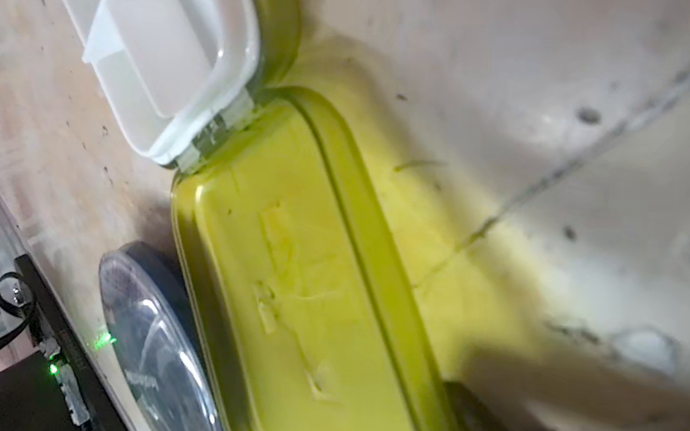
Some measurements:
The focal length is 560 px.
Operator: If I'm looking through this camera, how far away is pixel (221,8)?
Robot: I'd estimate 9.2 centimetres.
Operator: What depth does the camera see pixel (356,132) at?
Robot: Estimated at 10.2 centimetres.
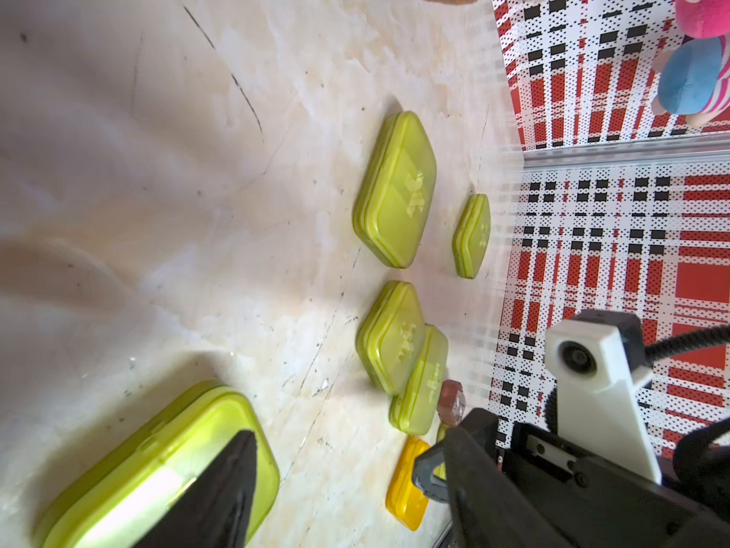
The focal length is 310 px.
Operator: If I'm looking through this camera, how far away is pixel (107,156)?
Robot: I'd estimate 9.4 centimetres.
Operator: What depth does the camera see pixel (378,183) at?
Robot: Estimated at 20.3 centimetres.
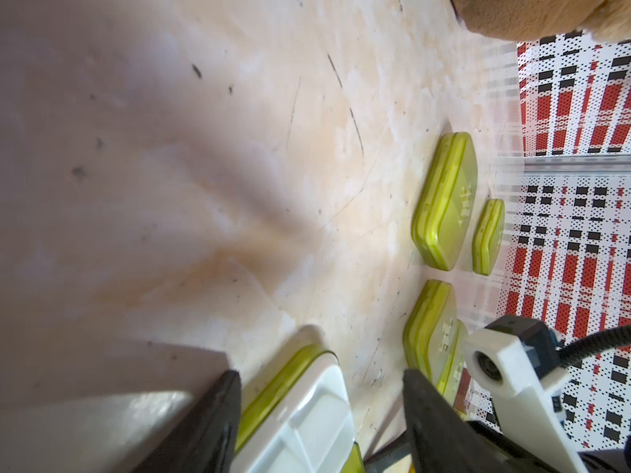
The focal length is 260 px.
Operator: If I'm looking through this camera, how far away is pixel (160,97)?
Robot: I'd estimate 7.0 centimetres.
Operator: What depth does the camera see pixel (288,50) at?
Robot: Estimated at 9.7 centimetres.
